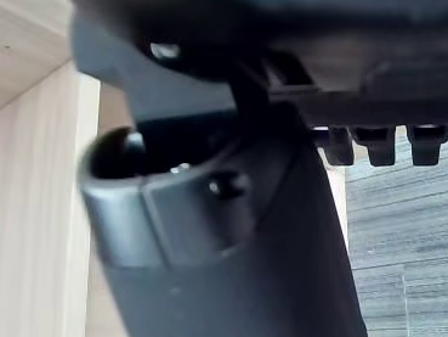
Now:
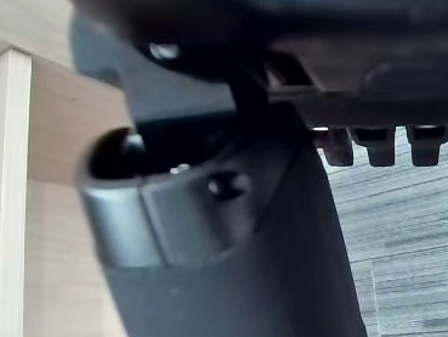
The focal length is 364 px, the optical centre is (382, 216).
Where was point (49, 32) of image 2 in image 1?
hidden
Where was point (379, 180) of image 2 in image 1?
[413, 185]
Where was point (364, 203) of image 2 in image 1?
[398, 208]
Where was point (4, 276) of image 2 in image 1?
[69, 261]
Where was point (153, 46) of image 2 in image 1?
on the gripper
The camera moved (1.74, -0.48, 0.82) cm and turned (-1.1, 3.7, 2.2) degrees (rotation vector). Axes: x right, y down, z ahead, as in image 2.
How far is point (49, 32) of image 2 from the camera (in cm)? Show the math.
In image 1: hidden, so can't triangulate
Depth ≈ 31.4 cm
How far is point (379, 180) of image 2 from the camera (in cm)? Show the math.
In image 1: (413, 185)
Lens distortion: small
Corrected for the turn = (413, 185) rotated by (1.1, -3.7, -2.2) degrees = (388, 177)
Disparity in x = 388 - 379 = 9 px, too small to triangulate
Depth ≈ 67.2 cm
